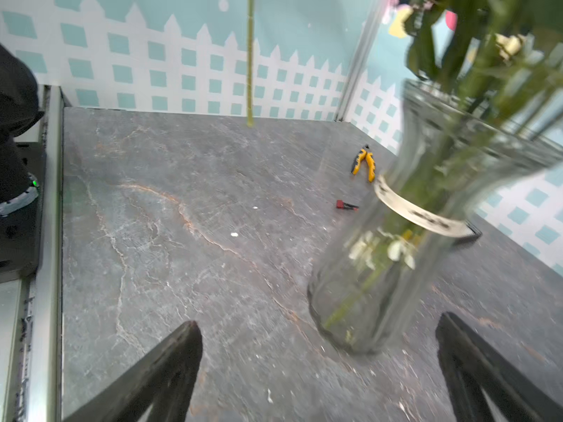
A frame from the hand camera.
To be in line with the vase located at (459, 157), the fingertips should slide 8.4 cm to the right.
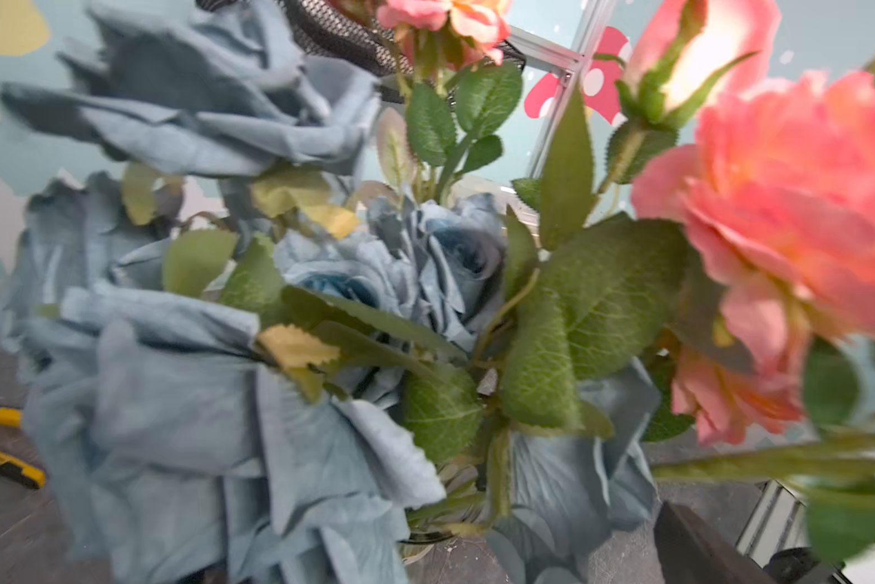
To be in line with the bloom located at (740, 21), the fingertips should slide 10.6 cm to the right.
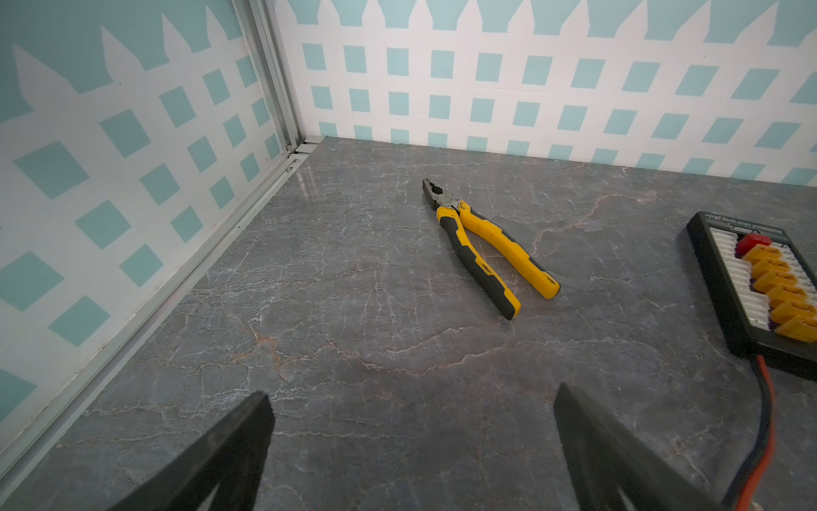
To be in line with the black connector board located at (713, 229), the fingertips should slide 28.1 cm to the right.
